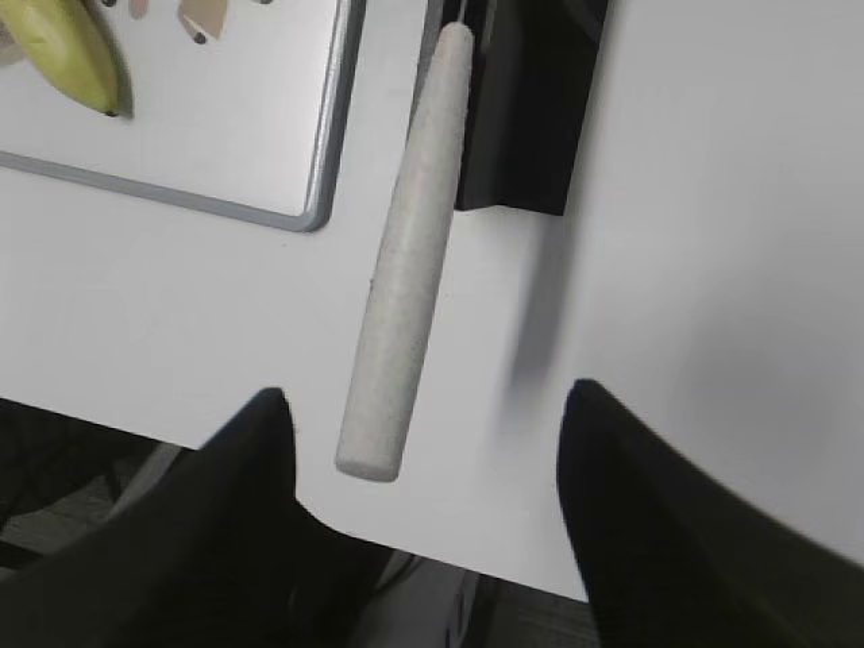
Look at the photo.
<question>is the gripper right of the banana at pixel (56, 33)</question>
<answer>Yes</answer>
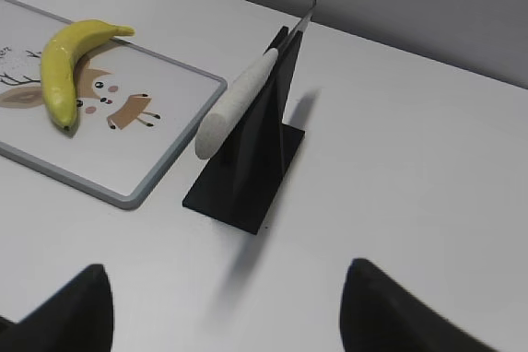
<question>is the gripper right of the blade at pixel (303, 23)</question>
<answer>No</answer>
